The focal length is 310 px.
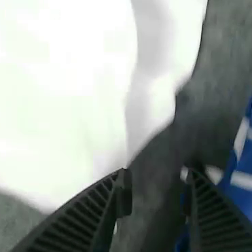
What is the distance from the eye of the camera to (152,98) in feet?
0.601

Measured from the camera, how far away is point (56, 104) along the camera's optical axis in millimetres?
173

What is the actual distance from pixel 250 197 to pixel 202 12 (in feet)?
0.361

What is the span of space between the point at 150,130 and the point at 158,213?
54 mm

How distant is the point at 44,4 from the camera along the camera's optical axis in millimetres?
164

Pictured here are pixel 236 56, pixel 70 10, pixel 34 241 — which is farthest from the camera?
pixel 236 56

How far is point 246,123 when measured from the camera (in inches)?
6.08

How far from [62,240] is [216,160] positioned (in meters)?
0.132

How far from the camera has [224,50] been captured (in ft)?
0.616

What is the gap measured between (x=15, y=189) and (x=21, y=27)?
0.285 ft

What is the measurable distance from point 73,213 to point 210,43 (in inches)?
5.27

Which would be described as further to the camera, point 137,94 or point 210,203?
point 137,94

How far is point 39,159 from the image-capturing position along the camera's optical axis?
0.176m

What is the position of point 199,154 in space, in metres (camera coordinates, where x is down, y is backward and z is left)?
(0.018, -0.195, -0.047)

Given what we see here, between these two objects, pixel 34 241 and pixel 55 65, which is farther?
pixel 55 65

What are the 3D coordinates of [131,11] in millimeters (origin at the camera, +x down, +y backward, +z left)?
(-64, -173, -3)

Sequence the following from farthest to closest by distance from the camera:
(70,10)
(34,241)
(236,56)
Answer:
1. (236,56)
2. (70,10)
3. (34,241)

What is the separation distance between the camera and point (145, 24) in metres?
0.176

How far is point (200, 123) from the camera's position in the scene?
192 mm

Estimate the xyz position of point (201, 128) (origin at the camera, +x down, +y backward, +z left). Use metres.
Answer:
(0.002, -0.193, -0.048)

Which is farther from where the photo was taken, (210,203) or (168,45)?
(168,45)

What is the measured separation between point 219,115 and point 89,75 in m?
0.086

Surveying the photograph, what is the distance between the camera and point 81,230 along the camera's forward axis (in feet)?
0.314
